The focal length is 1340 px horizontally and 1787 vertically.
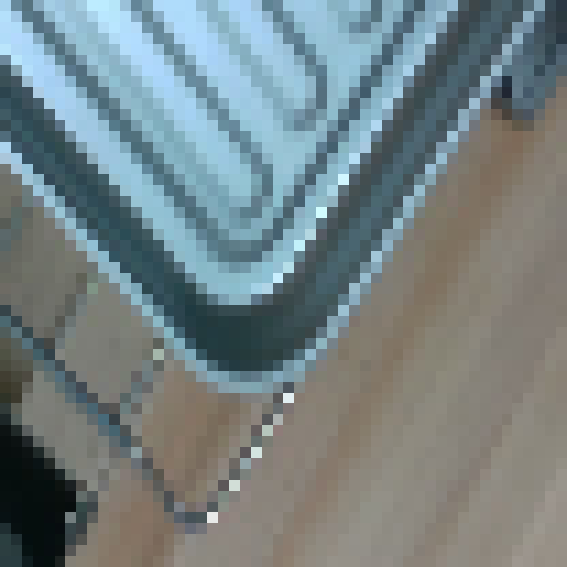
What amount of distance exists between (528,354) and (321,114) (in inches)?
8.32

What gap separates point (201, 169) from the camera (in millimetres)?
307

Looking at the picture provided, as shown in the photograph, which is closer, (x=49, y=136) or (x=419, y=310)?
(x=49, y=136)

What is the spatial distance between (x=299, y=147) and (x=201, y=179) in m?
0.025

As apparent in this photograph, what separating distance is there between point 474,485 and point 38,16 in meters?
0.276

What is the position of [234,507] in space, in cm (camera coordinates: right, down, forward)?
(-1.7, 5.6, 45.5)

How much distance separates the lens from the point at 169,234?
1.005 feet

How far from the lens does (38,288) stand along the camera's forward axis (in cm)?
39.5

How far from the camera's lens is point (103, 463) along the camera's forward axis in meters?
0.419

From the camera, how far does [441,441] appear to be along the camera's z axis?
49.4 centimetres

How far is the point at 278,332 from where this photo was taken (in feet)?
1.041

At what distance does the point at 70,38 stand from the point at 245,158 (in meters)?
0.049

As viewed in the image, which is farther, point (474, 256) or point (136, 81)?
point (474, 256)

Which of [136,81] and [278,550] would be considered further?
[278,550]

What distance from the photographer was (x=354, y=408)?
0.471 m

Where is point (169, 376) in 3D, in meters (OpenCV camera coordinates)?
(-0.036, 0.022, 0.427)

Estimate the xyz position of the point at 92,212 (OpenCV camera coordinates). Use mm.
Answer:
(-41, -11, 289)

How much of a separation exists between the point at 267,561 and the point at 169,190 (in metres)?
0.186

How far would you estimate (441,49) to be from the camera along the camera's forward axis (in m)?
0.317

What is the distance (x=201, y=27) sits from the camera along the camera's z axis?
0.297 meters

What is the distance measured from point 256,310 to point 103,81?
5.7cm
